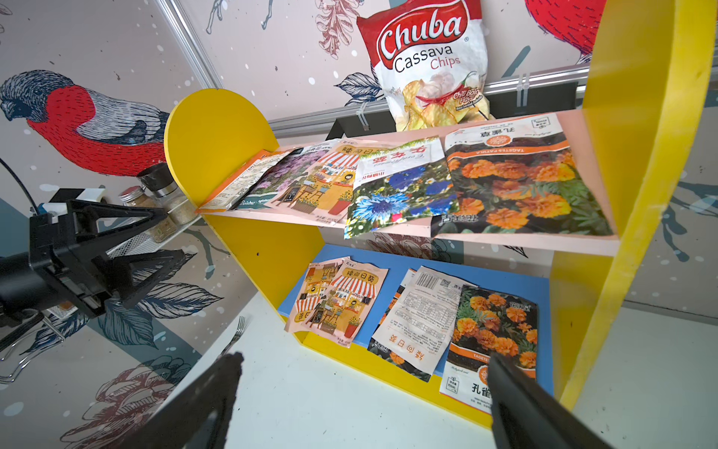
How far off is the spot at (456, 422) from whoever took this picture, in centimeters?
Relative to the camera, the spot at (456, 422) sits at a depth of 43.5 cm.
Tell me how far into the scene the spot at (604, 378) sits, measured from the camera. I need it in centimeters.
The spot at (604, 378) sits 42.4 cm from the camera.
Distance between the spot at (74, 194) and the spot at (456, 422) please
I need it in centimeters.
The actual distance between the spot at (74, 194) and the spot at (456, 422) is close to 63.5 cm.
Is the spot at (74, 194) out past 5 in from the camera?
yes
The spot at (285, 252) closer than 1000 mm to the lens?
yes
